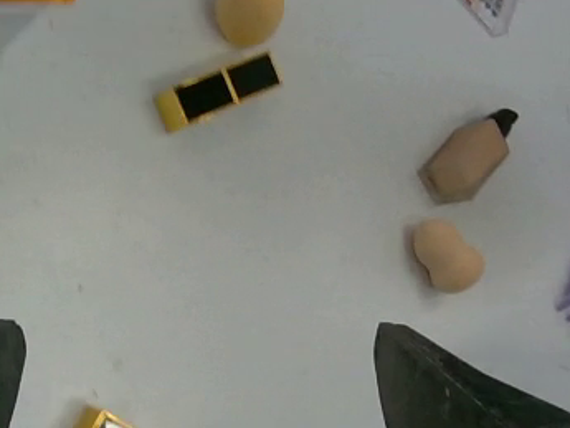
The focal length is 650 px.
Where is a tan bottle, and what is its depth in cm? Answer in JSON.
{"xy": [475, 149], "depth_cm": 46.8}
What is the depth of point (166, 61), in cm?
37.1
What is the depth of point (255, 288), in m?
0.396
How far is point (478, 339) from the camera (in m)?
0.504
